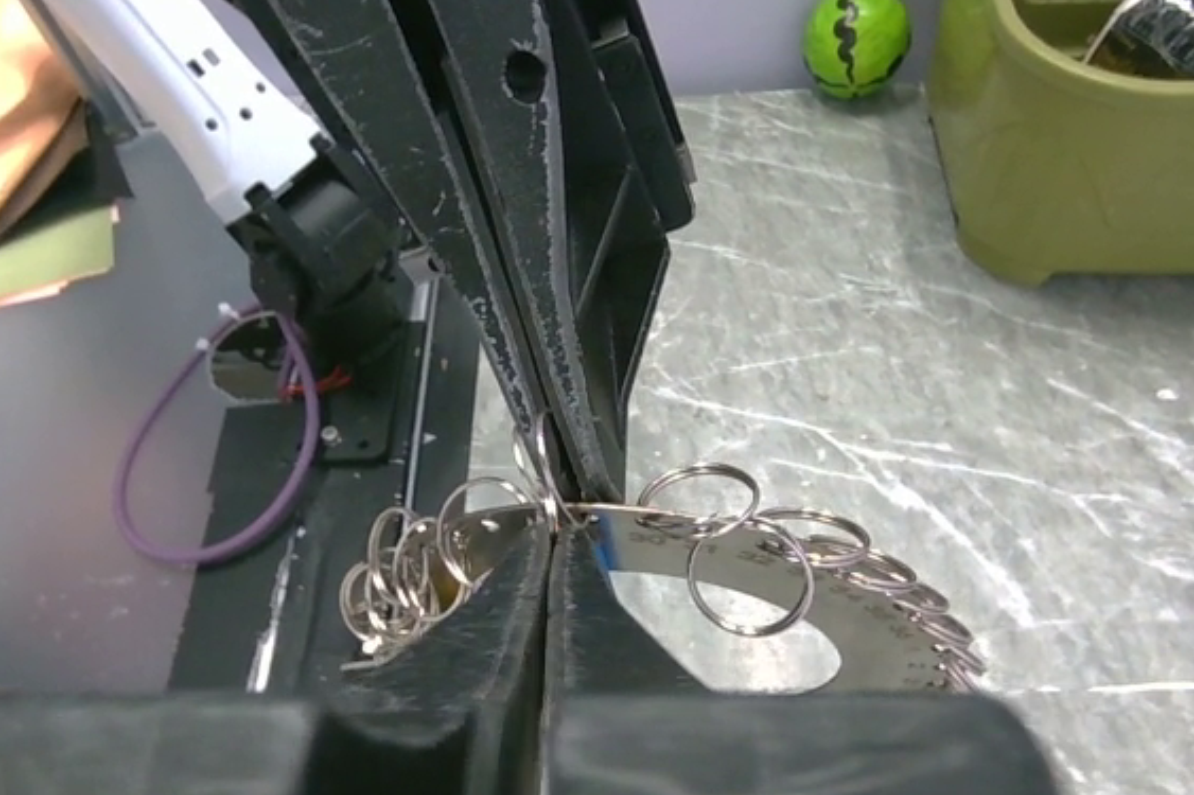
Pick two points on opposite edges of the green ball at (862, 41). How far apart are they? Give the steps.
Physical size ~ 8.0 cm
Edge pixels: (804, 41), (910, 41)
Apparent size = 910 - 804 = 106 px
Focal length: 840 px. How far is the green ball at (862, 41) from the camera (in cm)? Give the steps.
Distance = focal length * physical size / apparent size = 840 * 8.0 / 106 = 63.4 cm
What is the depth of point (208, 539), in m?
0.50
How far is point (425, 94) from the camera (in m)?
0.15
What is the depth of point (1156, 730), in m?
0.41
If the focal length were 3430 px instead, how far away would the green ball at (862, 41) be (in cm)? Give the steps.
Distance = focal length * physical size / apparent size = 3430 * 8.0 / 106 = 258.9 cm
